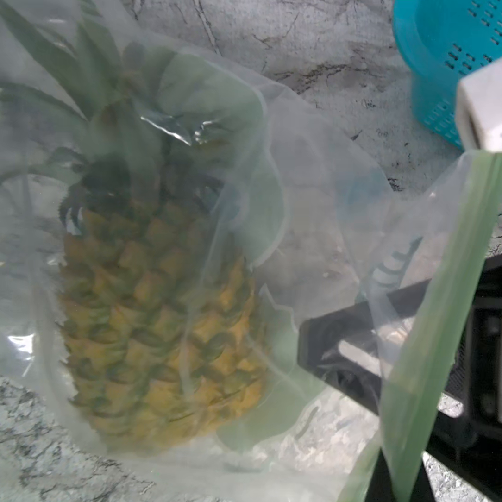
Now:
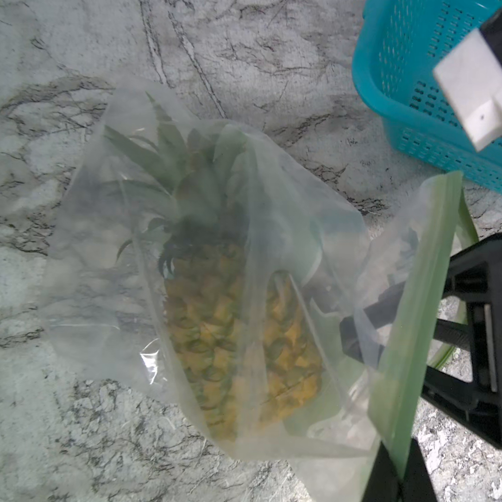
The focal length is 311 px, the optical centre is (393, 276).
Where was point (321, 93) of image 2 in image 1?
[338, 37]
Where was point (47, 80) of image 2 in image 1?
out of view
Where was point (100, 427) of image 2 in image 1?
[30, 412]
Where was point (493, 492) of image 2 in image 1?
out of view
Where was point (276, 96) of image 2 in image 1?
[283, 29]
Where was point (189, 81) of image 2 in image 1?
out of view
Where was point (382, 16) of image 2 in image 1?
out of view
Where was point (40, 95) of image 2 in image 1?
out of view
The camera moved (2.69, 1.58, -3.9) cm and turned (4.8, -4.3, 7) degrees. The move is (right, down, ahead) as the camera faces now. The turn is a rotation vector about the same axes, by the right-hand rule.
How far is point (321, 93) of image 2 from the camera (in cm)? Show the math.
In image 1: (338, 37)
Lens distortion: small, but non-square pixels can throw off triangulation
Depth by eye ≈ 32.0 cm
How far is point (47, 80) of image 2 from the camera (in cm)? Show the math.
In image 1: out of view, so can't triangulate
Depth by eye ≈ 27.9 cm
